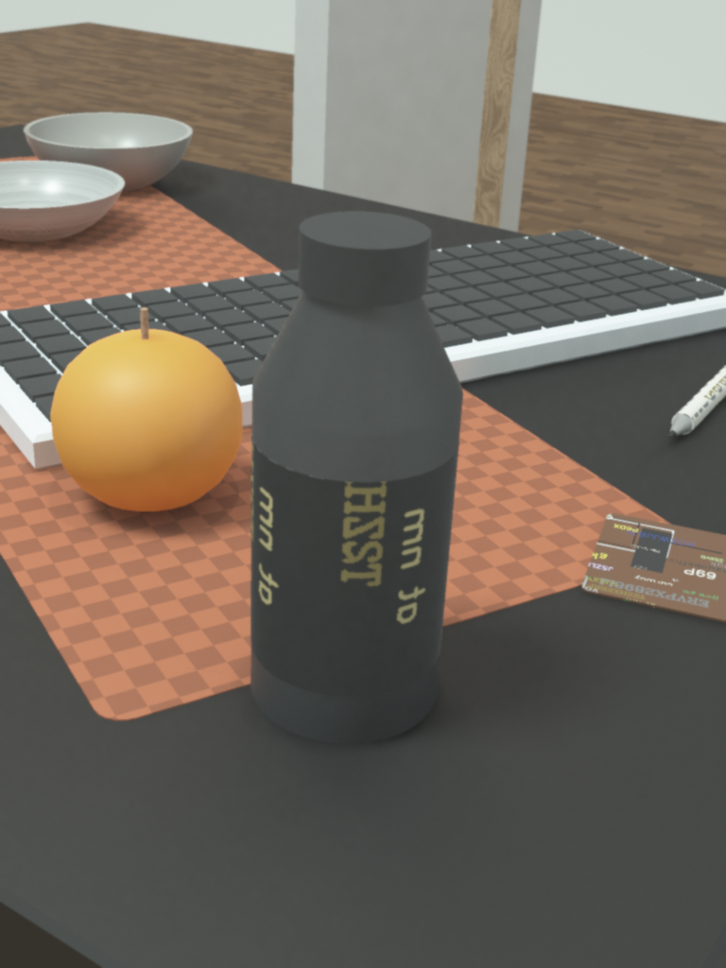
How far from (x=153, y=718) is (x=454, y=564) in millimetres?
118

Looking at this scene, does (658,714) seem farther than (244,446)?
No

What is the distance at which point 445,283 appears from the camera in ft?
1.957

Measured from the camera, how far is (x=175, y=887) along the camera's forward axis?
273mm

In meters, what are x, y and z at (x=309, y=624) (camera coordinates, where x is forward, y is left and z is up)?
(0.303, 0.013, -0.034)

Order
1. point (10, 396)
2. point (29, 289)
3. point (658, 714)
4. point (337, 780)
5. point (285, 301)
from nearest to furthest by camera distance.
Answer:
point (337, 780) < point (658, 714) < point (10, 396) < point (285, 301) < point (29, 289)

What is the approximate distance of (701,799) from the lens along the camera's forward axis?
30.6 centimetres

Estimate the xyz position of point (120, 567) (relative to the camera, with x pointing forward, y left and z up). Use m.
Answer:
(0.388, 0.076, -0.026)

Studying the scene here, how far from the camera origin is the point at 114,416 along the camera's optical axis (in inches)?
15.16

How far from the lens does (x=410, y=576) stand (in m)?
0.300

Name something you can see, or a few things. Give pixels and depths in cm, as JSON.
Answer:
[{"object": "bowl", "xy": [112, 133], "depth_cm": 82.8}]

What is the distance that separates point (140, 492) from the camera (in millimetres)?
396

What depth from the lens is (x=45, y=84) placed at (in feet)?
15.865

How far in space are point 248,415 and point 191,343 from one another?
0.074 meters

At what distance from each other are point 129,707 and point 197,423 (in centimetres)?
10.1

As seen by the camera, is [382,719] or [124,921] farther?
[382,719]

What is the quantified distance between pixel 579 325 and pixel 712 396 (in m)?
0.076

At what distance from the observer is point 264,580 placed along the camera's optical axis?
0.308 metres
